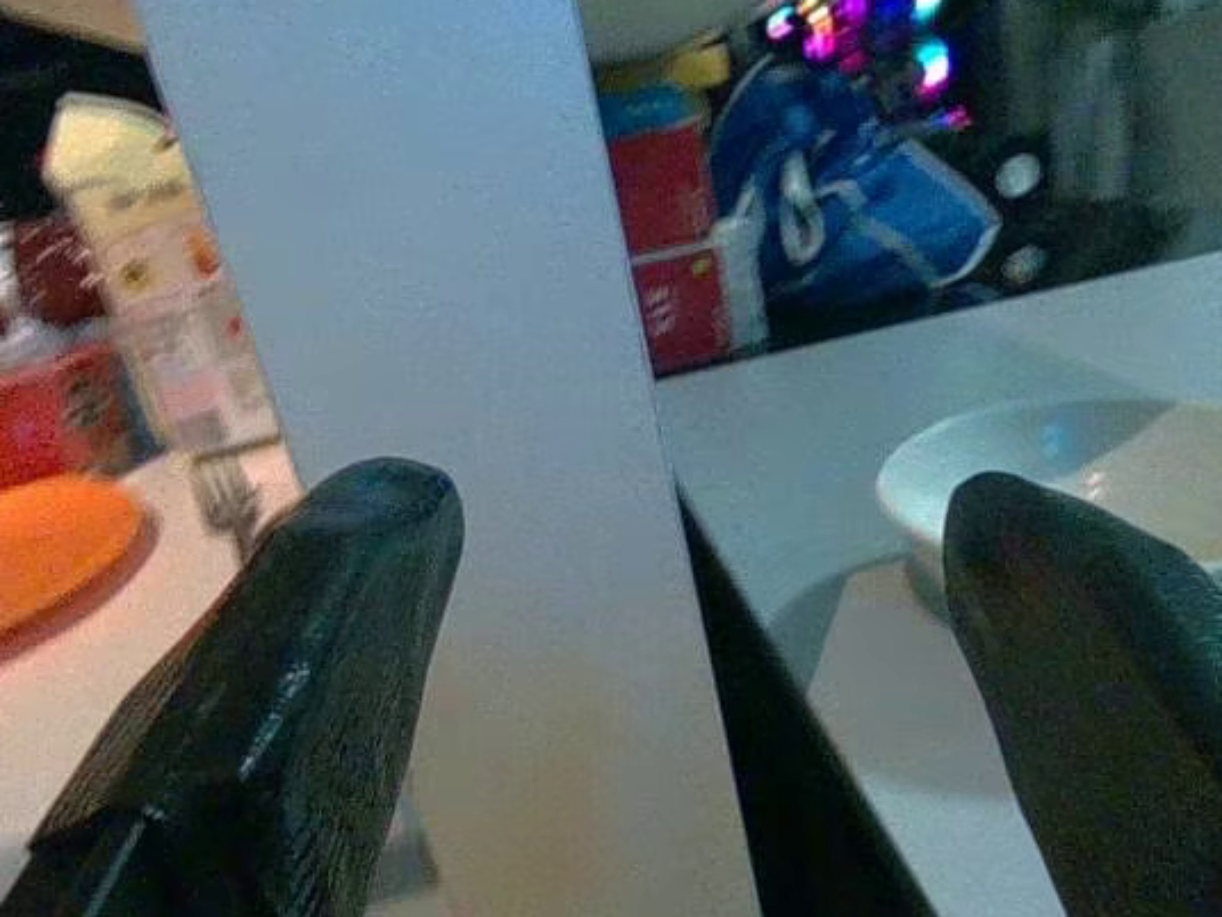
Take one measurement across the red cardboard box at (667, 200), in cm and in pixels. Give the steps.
True size: about 9.8 cm
Edges: (651, 130), (678, 243)
Size in pixels = sqrt((678 - 651)^2 + (243 - 130)^2) = 116 px
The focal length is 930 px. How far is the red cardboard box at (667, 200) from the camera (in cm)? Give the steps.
Depth = focal length * true size / size in pixels = 930 * 9.8 / 116 = 78.6 cm
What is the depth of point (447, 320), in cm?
21.9
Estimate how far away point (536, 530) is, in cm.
24.0
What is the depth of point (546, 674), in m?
0.254
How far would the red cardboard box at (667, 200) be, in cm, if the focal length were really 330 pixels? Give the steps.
Depth = focal length * true size / size in pixels = 330 * 9.8 / 116 = 27.9 cm
